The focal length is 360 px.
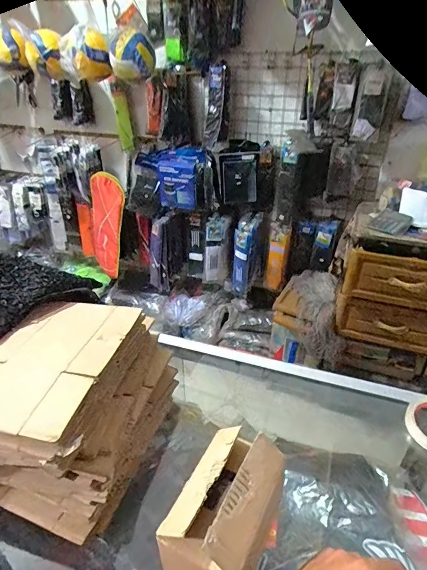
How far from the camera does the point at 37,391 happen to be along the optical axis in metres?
0.39

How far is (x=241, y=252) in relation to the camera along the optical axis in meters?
1.79

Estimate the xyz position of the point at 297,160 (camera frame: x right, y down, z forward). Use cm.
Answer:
(37.1, -54.9, 159.3)

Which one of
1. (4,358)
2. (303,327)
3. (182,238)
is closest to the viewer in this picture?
(4,358)

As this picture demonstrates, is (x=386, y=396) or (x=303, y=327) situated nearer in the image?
(x=386, y=396)

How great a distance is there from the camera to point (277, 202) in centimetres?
171.4

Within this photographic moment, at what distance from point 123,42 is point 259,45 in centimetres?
56.6

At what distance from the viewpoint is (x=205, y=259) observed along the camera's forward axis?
6.415 feet

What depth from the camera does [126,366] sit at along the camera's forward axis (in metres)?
0.46

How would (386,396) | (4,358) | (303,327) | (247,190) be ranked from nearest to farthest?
(4,358)
(386,396)
(303,327)
(247,190)

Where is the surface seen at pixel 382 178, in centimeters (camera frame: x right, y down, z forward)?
(72.9, -46.1, 155.5)

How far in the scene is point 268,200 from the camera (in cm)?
174.5

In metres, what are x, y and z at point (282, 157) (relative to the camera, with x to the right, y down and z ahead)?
(0.307, -0.567, 1.601)

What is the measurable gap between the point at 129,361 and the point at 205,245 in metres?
1.46

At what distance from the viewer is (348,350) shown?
1608mm

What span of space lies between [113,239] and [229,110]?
2.961 ft

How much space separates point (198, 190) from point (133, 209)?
0.36 metres

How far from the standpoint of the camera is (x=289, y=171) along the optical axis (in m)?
1.62

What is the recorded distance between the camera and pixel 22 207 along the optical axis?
7.503 feet

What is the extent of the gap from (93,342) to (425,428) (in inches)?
19.79

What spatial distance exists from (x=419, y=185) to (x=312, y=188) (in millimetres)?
427

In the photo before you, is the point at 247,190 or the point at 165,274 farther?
the point at 165,274

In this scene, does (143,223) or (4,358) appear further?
(143,223)
